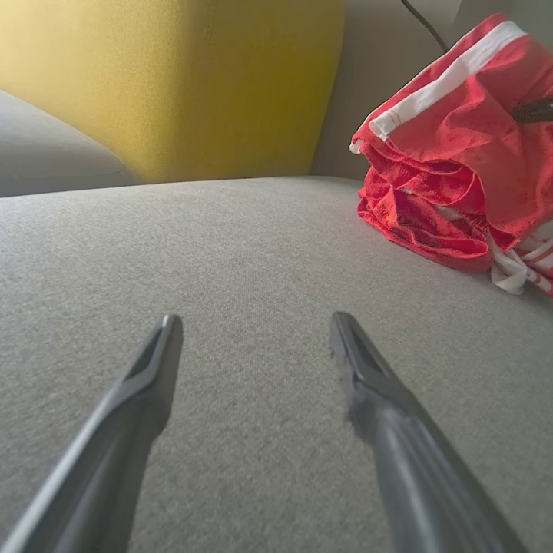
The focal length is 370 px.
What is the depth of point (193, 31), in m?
0.462
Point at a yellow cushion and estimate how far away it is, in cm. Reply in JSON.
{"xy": [190, 79], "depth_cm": 48.5}
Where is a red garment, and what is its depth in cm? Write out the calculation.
Location: (477, 175)
Opposite edges: (418, 74), (541, 224)
Size in pixels = √((541 − 418)² + (224 − 74)²) = 194 px
True size ≈ 15.0 cm
Distance = focal length × true size / size in pixels = 370 × 15.0 / 194 = 28.6 cm
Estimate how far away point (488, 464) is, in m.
0.142
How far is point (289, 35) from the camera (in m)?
0.517
